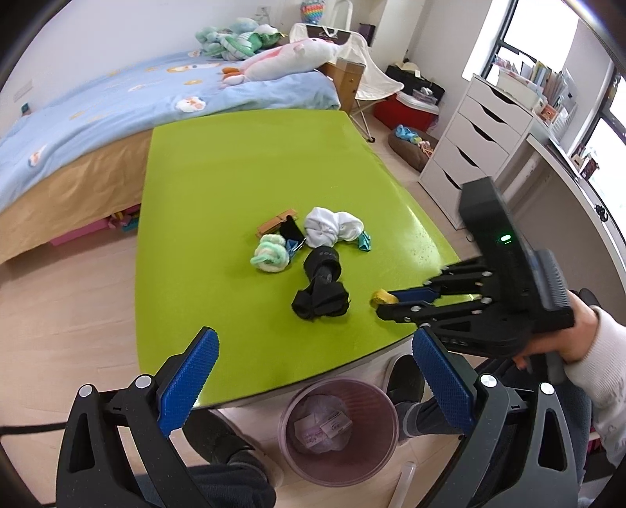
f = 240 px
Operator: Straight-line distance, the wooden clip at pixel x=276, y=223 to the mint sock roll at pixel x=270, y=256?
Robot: 6.0 centimeters
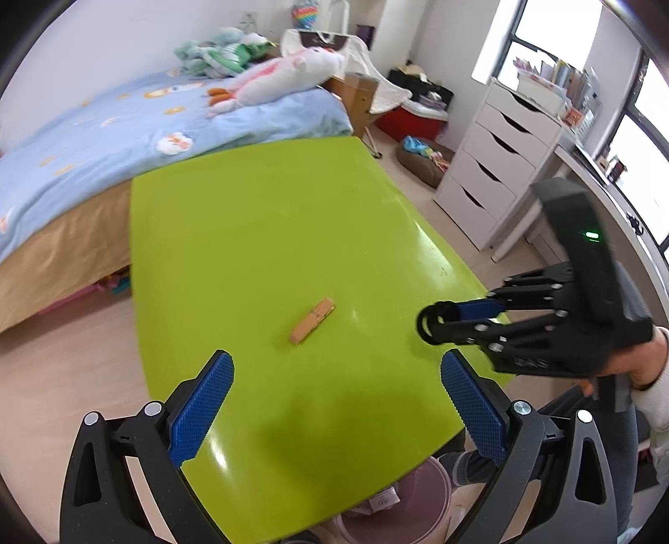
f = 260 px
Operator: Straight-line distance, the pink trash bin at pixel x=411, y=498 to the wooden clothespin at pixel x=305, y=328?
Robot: 48.7 centimeters
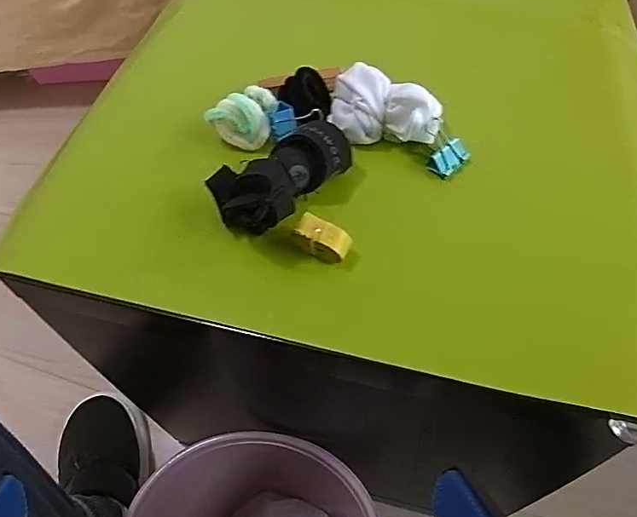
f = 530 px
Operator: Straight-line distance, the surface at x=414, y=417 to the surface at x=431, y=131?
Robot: 16.3 centimeters
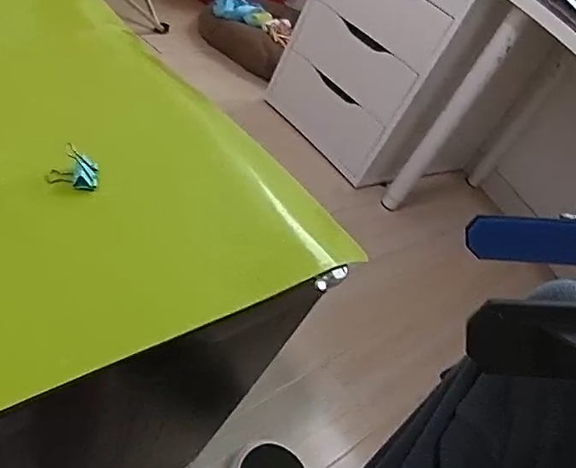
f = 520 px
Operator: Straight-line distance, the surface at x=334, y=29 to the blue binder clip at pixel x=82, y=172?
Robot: 96.2 centimeters
